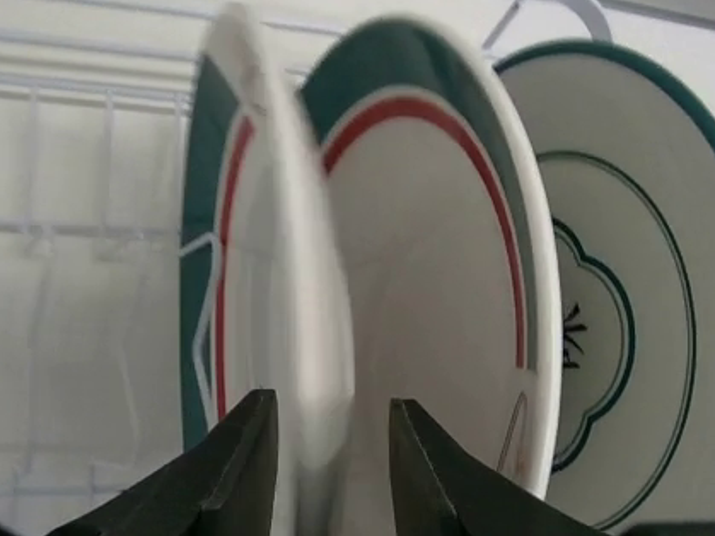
please estimate depth for the point at [87, 535]
Options: 3in | 8in | 6in | 4in
=> 3in
How much distance lies between the point at [77, 400] and the point at [29, 140], point to point?
Options: 9in | 17in | 5in
=> 5in
how far away is the point at [96, 326] from the camera in this shot
Options: 8in | 12in
=> 12in
the point at [23, 28] or the point at [531, 337] nearer to camera
Options: the point at [23, 28] | the point at [531, 337]
=> the point at [531, 337]
